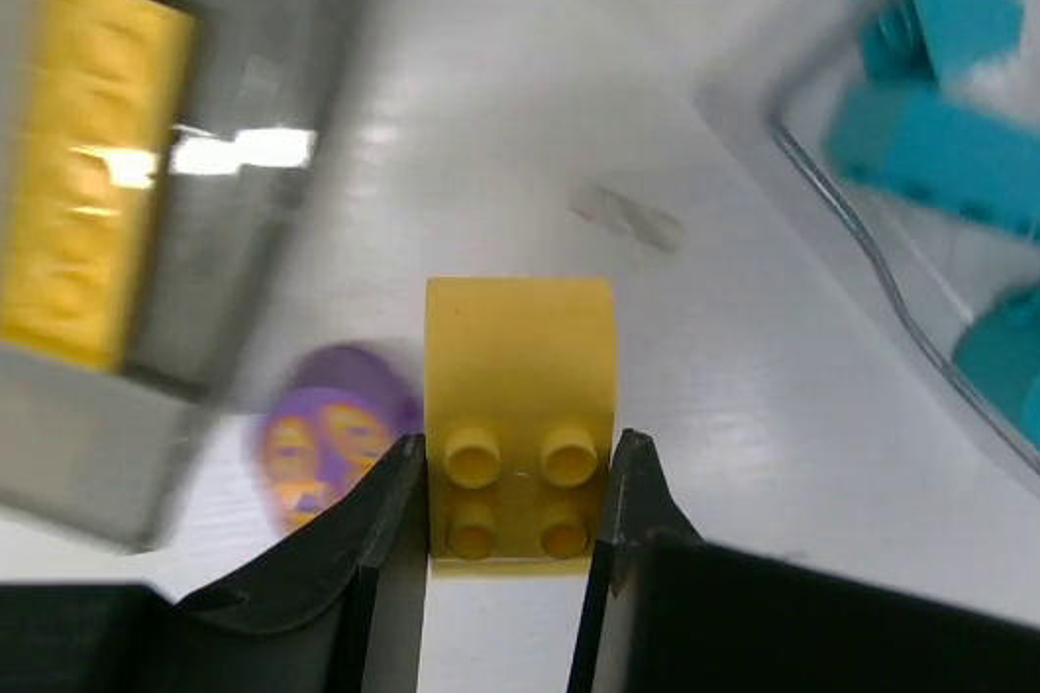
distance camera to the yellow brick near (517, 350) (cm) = 12.7
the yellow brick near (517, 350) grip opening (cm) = 3.1
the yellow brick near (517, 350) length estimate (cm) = 5.1
